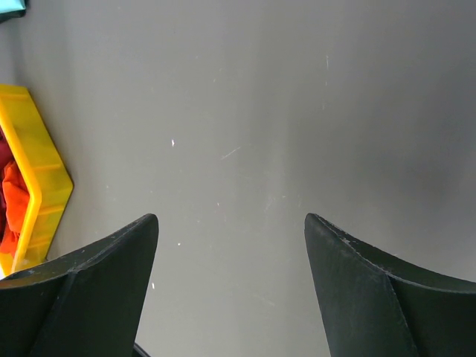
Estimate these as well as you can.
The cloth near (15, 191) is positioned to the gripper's left.
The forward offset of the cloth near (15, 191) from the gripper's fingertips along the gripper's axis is 0.18 m.
